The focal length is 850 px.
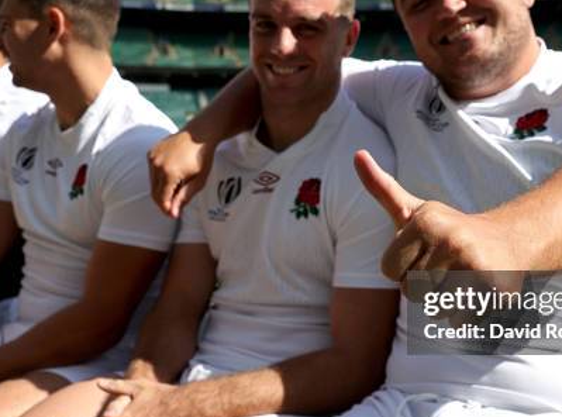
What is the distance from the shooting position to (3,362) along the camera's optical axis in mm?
2512

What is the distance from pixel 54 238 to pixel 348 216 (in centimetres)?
104

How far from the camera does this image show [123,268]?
7.92 feet

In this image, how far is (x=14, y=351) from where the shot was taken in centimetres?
251

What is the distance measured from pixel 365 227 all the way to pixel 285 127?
41 centimetres

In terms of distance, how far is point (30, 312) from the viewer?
2708 millimetres

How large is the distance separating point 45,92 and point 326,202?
109 cm

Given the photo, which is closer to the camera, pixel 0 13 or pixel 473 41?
pixel 473 41

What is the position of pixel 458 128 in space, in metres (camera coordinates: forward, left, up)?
(1.99, -0.42, 0.19)

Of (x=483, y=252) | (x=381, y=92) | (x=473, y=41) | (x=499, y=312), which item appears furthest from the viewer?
(x=381, y=92)

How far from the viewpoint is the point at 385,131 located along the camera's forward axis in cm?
226

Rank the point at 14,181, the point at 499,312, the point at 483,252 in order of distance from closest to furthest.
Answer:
1. the point at 483,252
2. the point at 499,312
3. the point at 14,181

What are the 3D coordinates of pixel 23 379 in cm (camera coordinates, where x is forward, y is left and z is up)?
(243, 72, -48)

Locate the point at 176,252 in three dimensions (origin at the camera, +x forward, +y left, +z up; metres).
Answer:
(2.42, 0.29, -0.12)

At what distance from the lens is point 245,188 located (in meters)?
2.29

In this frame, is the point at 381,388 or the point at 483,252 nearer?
the point at 483,252

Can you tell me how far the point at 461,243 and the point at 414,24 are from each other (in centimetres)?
106

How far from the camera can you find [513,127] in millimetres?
1944

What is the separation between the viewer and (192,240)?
7.84 ft

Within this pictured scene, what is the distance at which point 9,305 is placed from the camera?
3.06 metres

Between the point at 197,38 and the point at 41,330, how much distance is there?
37677 mm

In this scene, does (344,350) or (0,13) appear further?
(0,13)

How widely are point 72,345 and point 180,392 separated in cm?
58
